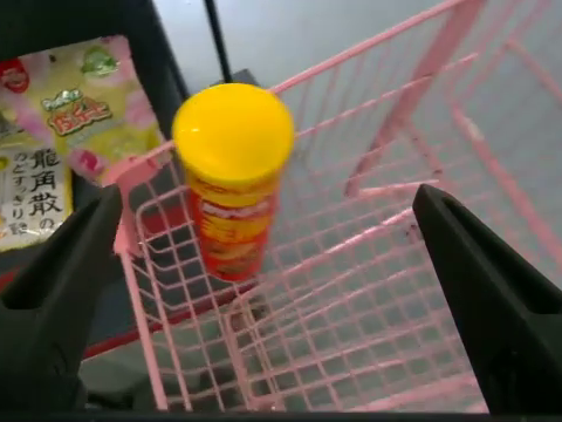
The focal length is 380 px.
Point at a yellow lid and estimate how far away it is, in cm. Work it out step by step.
Location: (233, 135)
Endpoints: (173, 134), (293, 134)
Size in the image = 293 - 173 = 120 px
Actual size ≈ 6.5 cm
Depth = focal length · actual size / size in the image = 380 · 6.5 / 120 = 20.6 cm
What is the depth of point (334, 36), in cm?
128.5
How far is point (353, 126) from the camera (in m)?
1.114
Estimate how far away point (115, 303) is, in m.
0.894
